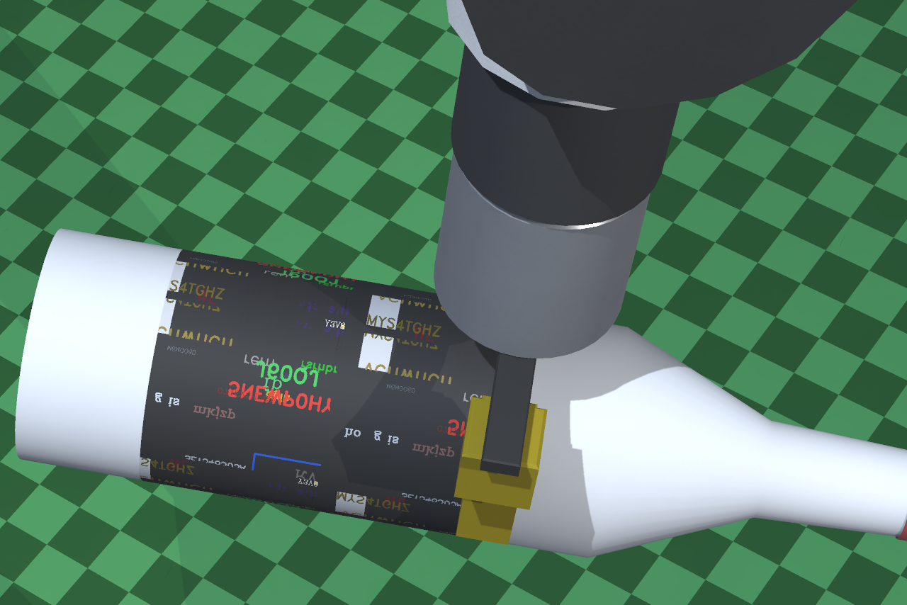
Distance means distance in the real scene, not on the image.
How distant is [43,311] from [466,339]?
0.434ft

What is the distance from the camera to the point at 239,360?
88.9 cm

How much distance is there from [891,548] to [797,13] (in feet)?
5.39

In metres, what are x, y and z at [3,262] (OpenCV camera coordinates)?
(-0.398, -0.035, 2.530)

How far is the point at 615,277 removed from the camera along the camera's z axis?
0.83 m

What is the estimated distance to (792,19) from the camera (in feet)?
2.30

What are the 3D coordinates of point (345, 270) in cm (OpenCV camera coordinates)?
(-9.5, -2.8, 250.4)

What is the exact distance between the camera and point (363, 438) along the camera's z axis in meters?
0.89

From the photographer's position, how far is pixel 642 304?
2.46m

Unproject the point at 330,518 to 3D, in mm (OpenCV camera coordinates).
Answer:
(-101, 177, 2346)

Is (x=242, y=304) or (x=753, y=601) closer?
(x=242, y=304)

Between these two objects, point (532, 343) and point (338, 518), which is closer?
point (532, 343)

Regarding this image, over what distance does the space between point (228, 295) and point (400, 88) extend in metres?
1.74

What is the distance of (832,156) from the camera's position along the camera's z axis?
2552mm

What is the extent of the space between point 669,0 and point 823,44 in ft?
6.47

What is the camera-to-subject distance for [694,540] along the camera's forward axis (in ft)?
7.59

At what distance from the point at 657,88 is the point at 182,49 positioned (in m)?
1.99

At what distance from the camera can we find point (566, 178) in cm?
78.0

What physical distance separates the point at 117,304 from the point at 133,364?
0.02 metres

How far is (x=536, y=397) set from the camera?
890 mm
